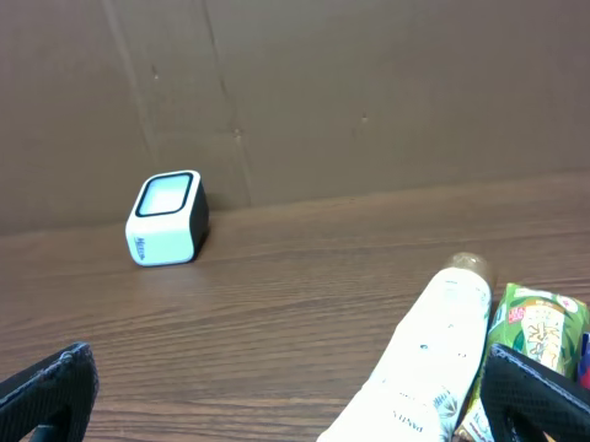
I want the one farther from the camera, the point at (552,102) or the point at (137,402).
the point at (552,102)
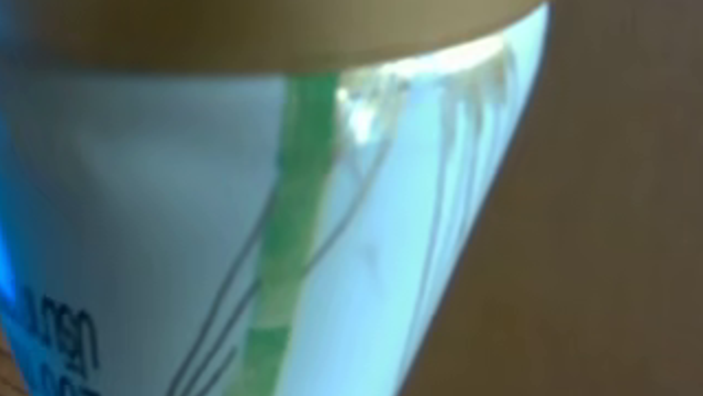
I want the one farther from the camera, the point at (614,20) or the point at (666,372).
the point at (666,372)
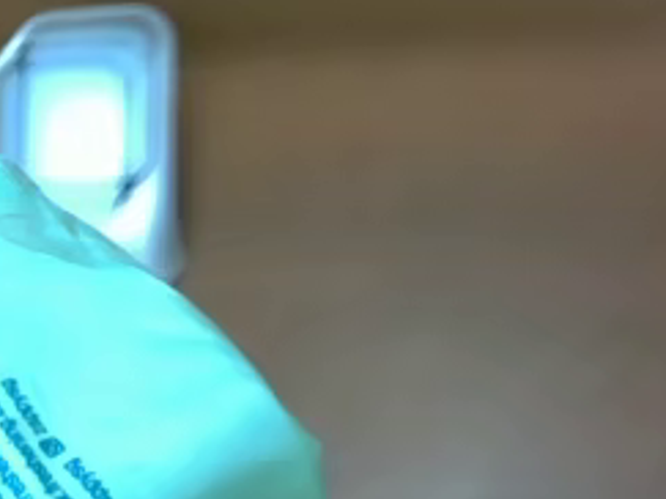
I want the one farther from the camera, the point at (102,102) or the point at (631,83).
the point at (631,83)
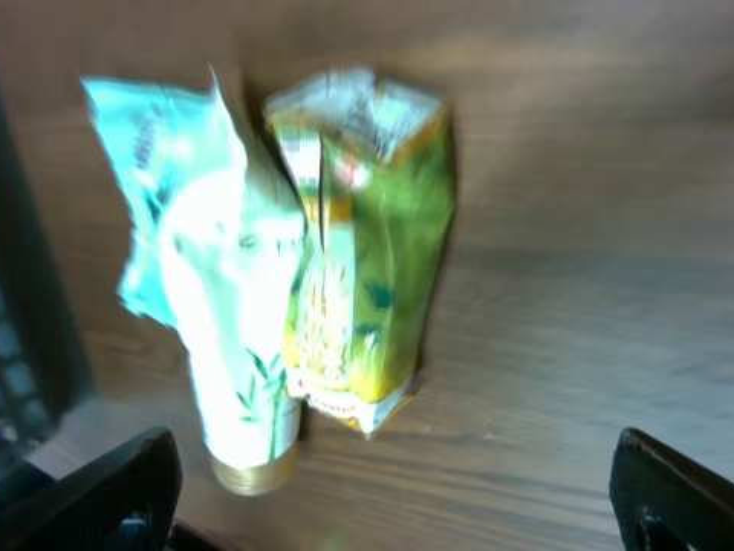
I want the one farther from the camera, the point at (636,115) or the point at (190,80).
the point at (190,80)
